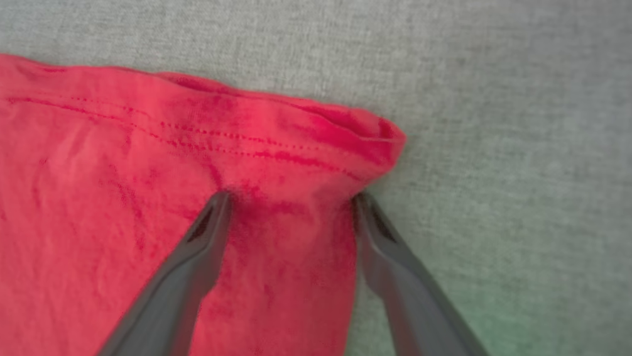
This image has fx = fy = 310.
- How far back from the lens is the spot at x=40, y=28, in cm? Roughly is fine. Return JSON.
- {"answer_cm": 14}
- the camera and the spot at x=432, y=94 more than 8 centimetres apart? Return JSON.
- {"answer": true}
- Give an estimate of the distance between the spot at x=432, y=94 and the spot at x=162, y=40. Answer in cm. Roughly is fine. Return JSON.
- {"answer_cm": 12}
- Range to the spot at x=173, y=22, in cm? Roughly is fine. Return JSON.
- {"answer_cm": 13}
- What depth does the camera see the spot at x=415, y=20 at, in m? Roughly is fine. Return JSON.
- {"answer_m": 0.11}
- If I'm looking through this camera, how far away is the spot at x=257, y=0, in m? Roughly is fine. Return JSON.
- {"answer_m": 0.13}
